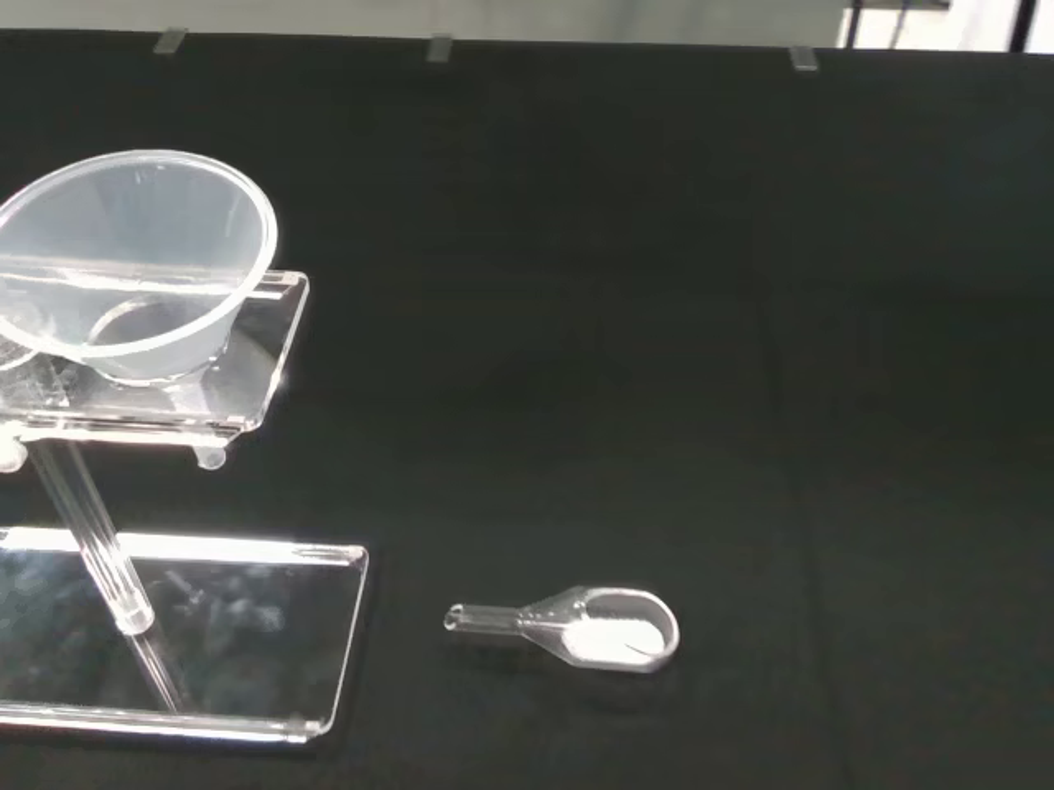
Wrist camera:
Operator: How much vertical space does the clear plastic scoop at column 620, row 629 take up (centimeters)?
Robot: Roughly 2.5cm.
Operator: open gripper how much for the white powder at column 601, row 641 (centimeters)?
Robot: Roughly 1.9cm.
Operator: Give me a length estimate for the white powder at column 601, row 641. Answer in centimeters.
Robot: Roughly 4.5cm.
